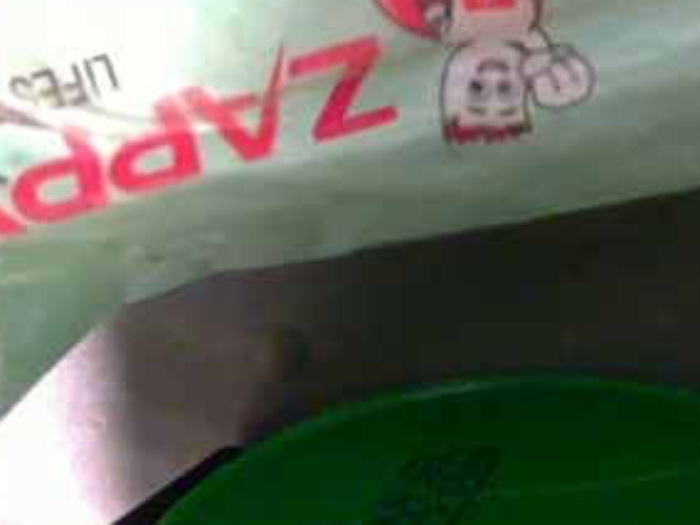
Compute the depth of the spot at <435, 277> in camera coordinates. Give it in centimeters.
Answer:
9.3 cm.
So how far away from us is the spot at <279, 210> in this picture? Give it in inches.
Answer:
I'd say 2.5 in.
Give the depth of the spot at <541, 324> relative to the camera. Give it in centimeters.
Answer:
That's 9.3 cm.
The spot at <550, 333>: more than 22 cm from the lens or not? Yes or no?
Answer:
no
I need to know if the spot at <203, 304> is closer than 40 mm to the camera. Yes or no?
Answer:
no
